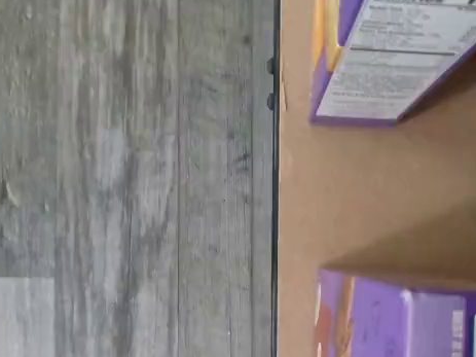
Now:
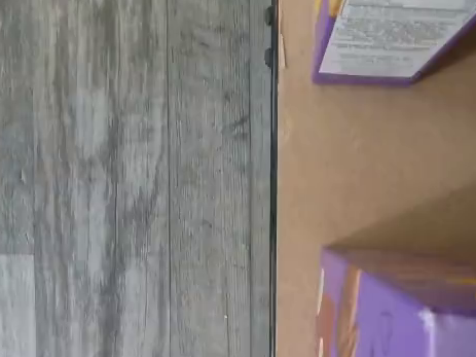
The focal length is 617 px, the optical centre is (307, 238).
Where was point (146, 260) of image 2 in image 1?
[157, 282]
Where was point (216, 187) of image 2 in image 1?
[221, 216]
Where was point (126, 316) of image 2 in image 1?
[138, 333]
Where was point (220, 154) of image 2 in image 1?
[225, 186]
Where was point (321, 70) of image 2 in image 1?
[318, 113]
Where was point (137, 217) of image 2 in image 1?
[149, 243]
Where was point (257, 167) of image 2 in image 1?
[258, 197]
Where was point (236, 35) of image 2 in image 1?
[241, 82]
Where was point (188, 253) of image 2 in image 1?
[195, 276]
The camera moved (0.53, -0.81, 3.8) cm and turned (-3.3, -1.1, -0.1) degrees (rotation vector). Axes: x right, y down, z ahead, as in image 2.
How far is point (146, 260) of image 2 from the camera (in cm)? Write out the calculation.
Same point in image 1: (157, 282)
Lens distortion: small
Corrected for the turn = (157, 282) rotated by (3.3, 1.1, 0.1) degrees = (170, 246)
Shift in x = 170 - 146 = 24 px
Pixels from centre = 170 - 307 = -137 px
Depth = (focal length * move right - pixels from centre * move ahead) / shift = (617 * 0.53 - (-137) * 3.8) / 24 = (327.01 - (-520.6)) / 24 = 847.61 / 24 = 35.3 cm
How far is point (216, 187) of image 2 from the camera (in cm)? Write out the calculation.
Same point in image 1: (221, 216)
Lens distortion: small
Corrected for the turn = (221, 216) rotated by (3.3, 1.1, 0.1) degrees = (233, 180)
Shift in x = 233 - 216 = 17 px
Pixels from centre = 233 - 307 = -74 px
Depth = (focal length * move right - pixels from centre * move ahead) / shift = (617 * 0.53 - (-74) * 3.8) / 17 = (327.01 - (-281.2)) / 17 = 608.21 / 17 = 35.8 cm
